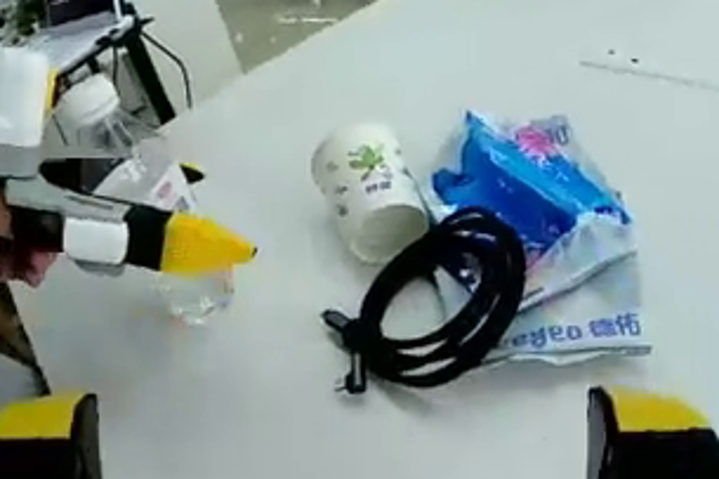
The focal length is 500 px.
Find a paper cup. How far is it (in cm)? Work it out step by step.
Pixel: (364, 178)
Endpoints: (341, 131), (398, 251)
Size in the image = sqrt((398 - 341)^2 + (251 - 131)^2) = 133 px
Real size ≈ 8.9 cm
Depth = focal length * real size / size in the image = 500 * 8.9 / 133 = 33.5 cm
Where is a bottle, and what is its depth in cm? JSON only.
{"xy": [137, 171], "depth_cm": 27.0}
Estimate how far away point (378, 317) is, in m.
0.284
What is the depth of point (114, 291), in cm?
37.8
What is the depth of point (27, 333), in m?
0.360
